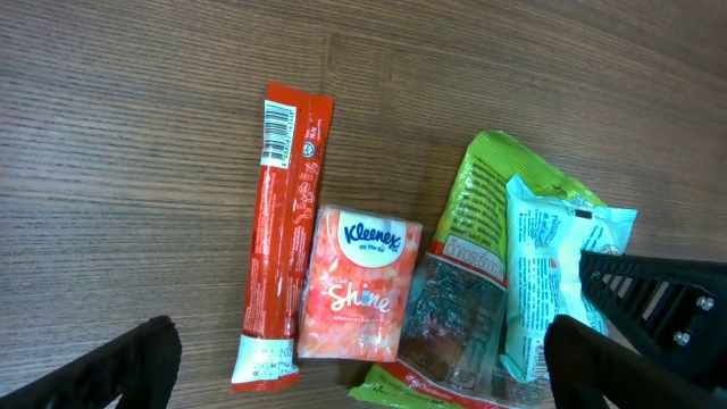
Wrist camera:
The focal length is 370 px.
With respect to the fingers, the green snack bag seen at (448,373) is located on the right.
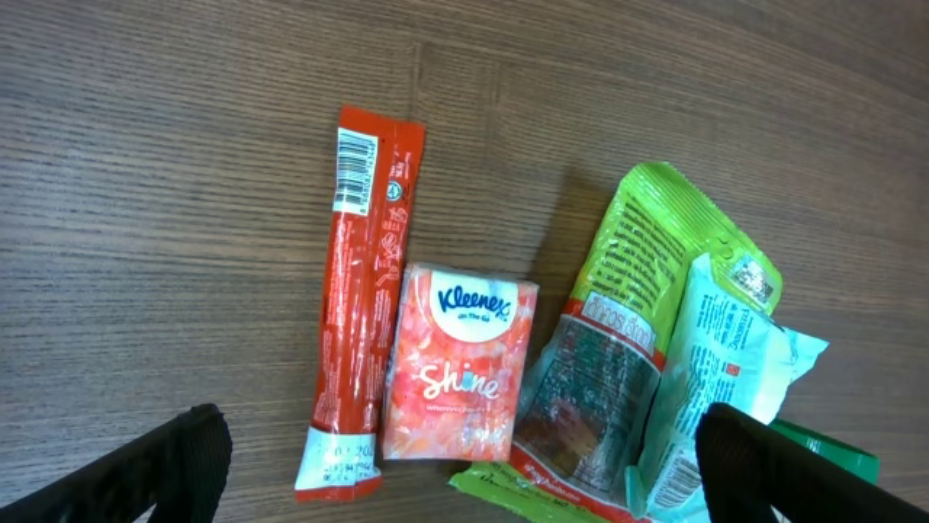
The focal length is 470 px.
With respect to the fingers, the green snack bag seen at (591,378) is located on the right.
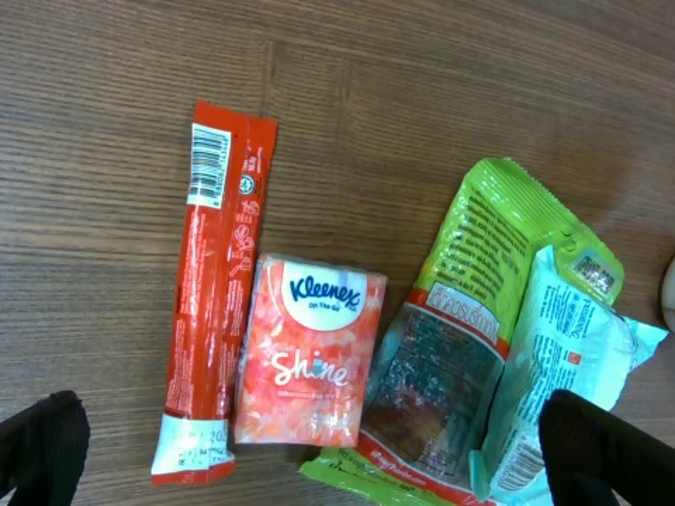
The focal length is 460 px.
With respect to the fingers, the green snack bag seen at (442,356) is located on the right.
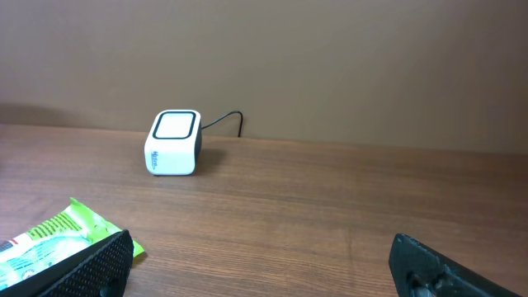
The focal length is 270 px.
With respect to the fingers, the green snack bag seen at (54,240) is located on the left.
